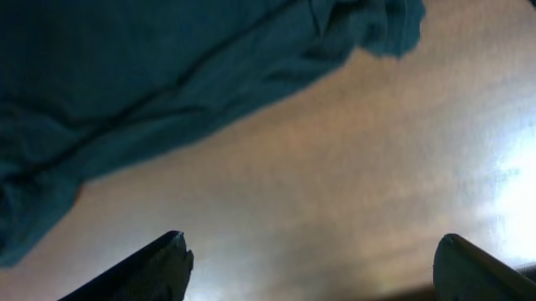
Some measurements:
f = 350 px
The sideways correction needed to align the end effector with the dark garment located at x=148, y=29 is 18.7 centimetres to the left.
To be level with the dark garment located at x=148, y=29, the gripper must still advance 33.2 centimetres.
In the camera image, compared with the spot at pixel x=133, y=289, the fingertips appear higher.
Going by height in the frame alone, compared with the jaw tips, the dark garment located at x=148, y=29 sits higher.
